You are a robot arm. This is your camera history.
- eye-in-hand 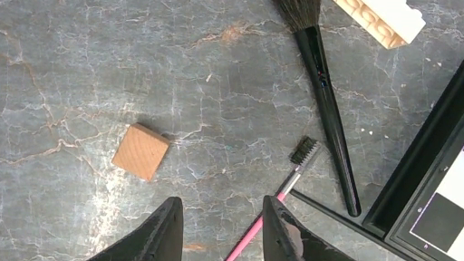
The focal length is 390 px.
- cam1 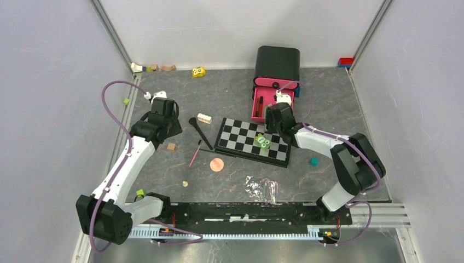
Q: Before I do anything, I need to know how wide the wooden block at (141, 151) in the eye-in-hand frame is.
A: 31 mm
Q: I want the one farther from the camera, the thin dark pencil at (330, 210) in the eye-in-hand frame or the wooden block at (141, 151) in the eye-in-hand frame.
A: the thin dark pencil
